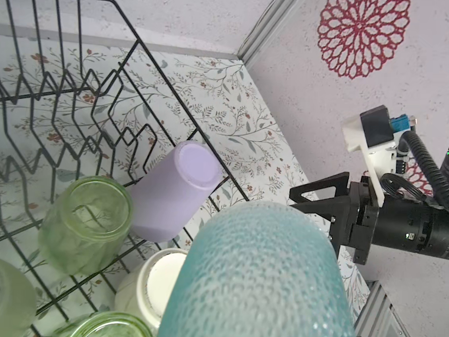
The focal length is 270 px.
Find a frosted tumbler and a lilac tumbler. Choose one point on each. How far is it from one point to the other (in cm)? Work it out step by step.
Frosted tumbler: at (87, 221), depth ~ 24.8 cm
Lilac tumbler: at (169, 194), depth ~ 29.0 cm
Gap in the image plane ~ 6.7 cm
Depth gap = 29.0 - 24.8 = 4.2 cm
Straight-line distance = sqrt(gap in the image plane**2 + depth gap**2) = sqrt(6.7**2 + 4.2**2) = 7.9 cm
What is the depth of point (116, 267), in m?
0.353
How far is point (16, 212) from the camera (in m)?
0.308
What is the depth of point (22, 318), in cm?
22.1
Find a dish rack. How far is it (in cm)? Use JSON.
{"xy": [21, 116], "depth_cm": 34.9}
